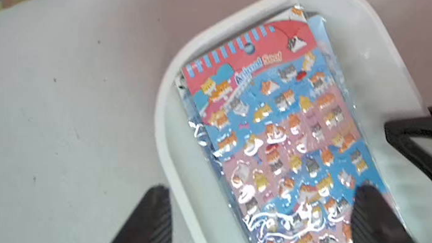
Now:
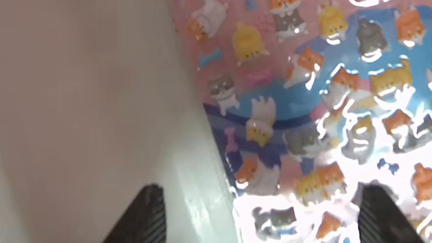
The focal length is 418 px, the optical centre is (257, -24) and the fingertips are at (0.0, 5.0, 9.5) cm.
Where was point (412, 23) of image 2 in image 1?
[327, 154]
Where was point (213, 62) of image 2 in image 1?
[247, 194]
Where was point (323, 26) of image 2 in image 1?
[291, 164]
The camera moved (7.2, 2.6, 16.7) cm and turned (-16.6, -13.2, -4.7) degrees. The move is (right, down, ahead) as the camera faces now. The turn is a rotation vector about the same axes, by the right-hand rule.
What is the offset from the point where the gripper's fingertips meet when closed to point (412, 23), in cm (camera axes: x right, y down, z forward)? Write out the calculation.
Same point in image 1: (327, 154)
Lens distortion: small, but non-square pixels can throw off triangulation
Estimated depth ≈ 13.1 cm
Right of the camera = (x - centre x) * depth / focal length = (412 - 257) * 13.1 / 418 = 4.9 cm
Down from the camera = (y - centre y) * depth / focal length = (23 - (-24)) * 13.1 / 418 = 1.5 cm
From the fingertips = (right, down, depth) - fingertips = (4.9, 1.5, 13.1) - (0.0, 5.0, 9.5) = (4.9, -3.5, 3.6) cm
Is that point where the fingertips would close? no
